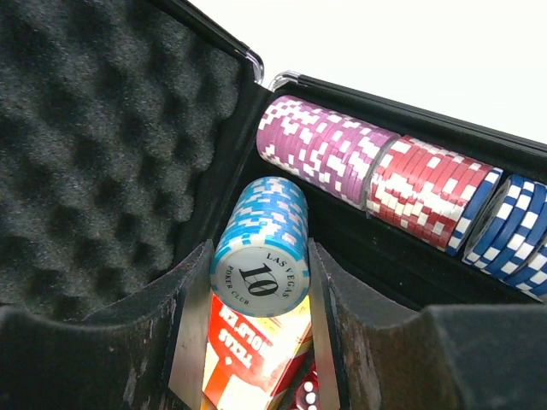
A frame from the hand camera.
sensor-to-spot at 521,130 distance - 15 centimetres.
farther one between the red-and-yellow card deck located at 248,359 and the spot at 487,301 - The red-and-yellow card deck located at 248,359.
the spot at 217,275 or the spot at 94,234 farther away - The spot at 94,234.
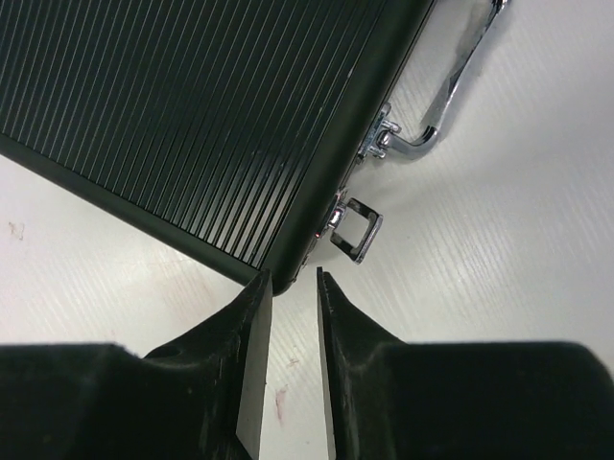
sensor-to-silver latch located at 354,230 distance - 24 centimetres.
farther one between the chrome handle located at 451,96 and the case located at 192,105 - The chrome handle.
